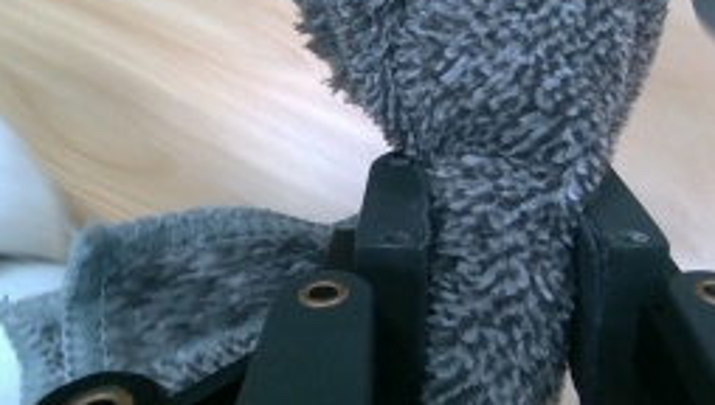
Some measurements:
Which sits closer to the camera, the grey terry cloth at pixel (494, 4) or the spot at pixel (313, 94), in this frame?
the grey terry cloth at pixel (494, 4)
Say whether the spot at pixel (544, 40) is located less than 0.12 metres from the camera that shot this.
yes
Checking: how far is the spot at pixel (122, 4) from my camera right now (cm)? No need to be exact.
28 centimetres
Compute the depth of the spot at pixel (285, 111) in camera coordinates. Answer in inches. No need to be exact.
10 inches
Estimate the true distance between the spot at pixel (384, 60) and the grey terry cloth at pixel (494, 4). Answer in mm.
18 millimetres
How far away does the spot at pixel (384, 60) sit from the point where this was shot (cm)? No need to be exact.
9 centimetres
